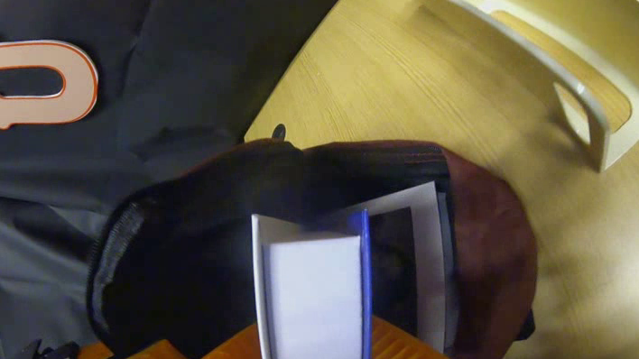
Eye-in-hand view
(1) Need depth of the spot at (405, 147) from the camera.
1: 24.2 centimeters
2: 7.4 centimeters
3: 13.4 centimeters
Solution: 1: 24.2 centimeters
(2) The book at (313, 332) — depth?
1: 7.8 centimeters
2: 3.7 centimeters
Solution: 1: 7.8 centimeters
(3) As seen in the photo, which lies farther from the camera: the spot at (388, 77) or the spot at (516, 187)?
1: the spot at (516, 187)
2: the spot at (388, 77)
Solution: 2: the spot at (388, 77)
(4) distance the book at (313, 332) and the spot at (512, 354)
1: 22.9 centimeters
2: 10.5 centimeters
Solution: 1: 22.9 centimeters
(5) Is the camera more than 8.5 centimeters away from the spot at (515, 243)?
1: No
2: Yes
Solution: 2: Yes
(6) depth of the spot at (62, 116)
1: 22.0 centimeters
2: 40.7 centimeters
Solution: 2: 40.7 centimeters
